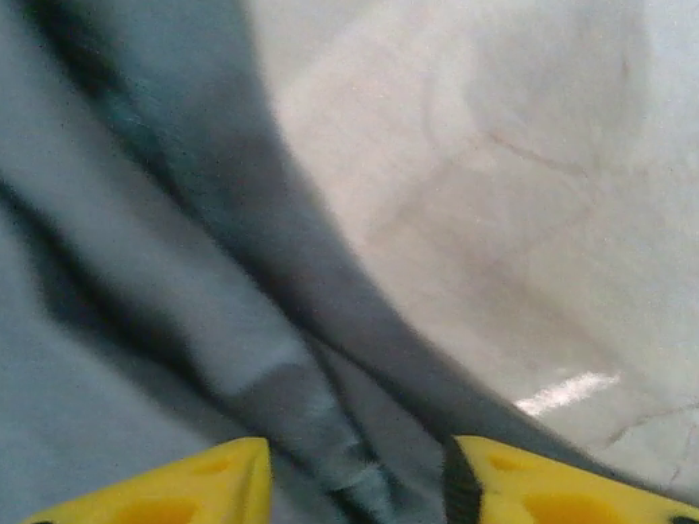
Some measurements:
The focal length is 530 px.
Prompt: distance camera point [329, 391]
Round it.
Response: 12 centimetres.

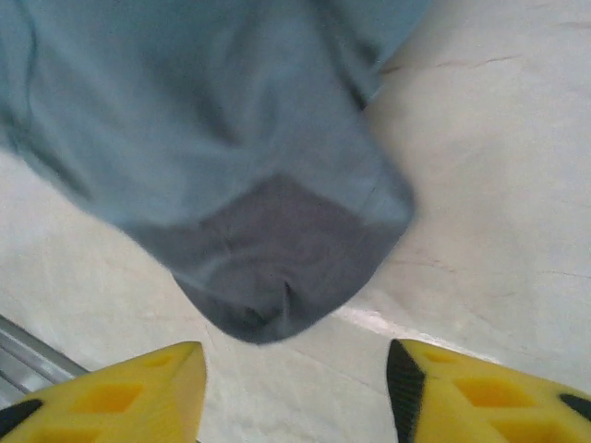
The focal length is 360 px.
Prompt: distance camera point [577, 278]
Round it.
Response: 13 centimetres.

